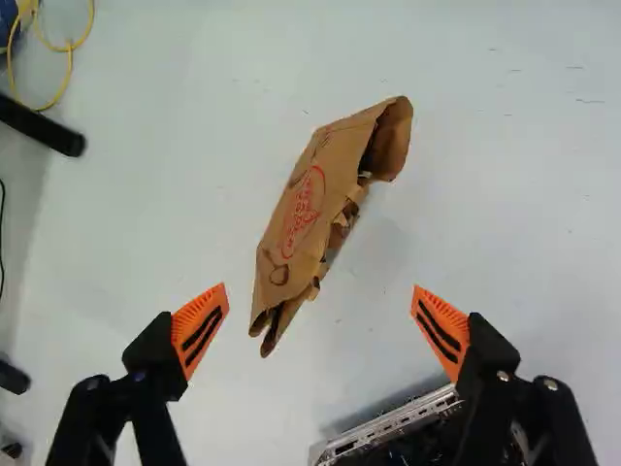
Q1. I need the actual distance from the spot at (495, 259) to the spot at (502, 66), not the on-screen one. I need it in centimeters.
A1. around 46.8cm

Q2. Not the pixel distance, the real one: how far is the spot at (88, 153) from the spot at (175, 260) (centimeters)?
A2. around 38.3cm

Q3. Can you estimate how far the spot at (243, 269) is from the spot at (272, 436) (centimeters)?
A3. around 54.8cm

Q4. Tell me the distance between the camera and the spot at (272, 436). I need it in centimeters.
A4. around 72.8cm

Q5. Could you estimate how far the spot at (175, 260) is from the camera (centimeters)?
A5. around 66.5cm

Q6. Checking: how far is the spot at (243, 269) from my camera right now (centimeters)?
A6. around 65.4cm

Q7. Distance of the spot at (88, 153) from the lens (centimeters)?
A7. around 63.7cm

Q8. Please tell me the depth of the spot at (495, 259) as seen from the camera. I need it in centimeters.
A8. around 60.2cm

